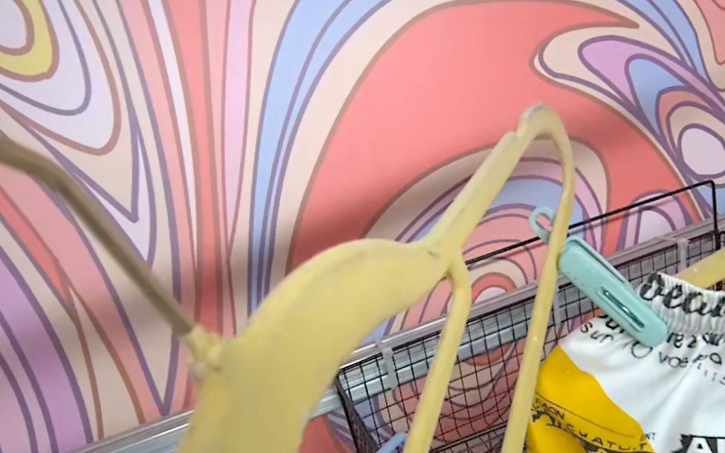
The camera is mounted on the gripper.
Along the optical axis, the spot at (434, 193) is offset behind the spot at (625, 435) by two hundred twenty-three millimetres.
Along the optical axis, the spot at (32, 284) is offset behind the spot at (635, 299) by one hundred sixty-one millimetres.
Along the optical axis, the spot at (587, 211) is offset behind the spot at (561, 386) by two hundred forty-two millimetres.
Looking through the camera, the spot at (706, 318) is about two hundred fifty-nine millimetres away.
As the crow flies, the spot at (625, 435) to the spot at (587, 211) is two hundred ninety millimetres.
